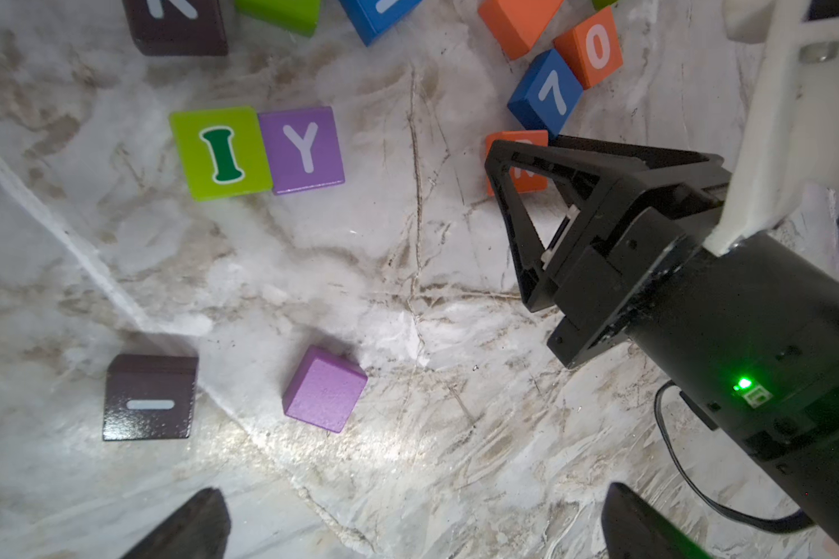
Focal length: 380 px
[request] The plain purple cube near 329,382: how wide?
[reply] 32 millimetres
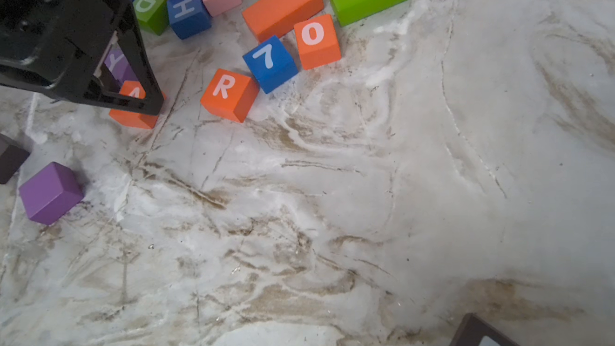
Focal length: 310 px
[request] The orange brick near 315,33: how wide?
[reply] 29 millimetres
